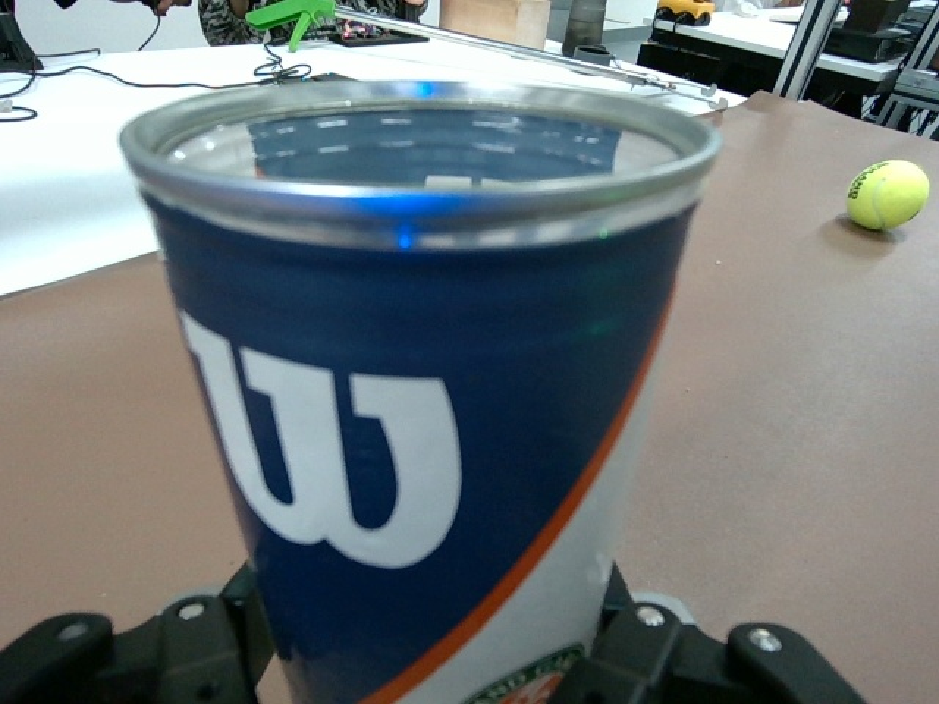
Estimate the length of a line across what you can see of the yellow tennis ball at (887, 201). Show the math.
Real size ≈ 6.6 cm
Opposite edges: (887, 162), (887, 228)
Apparent size = 228 - 162 = 66 px
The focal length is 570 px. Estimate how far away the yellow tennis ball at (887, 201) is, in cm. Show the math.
Depth = focal length * real size / apparent size = 570 * 6.6 / 66 = 57.0 cm
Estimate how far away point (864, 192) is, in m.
0.576
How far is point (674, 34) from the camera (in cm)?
177.8
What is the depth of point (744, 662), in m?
0.094
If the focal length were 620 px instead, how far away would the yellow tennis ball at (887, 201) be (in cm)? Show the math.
Depth = focal length * real size / apparent size = 620 * 6.6 / 66 = 62.0 cm
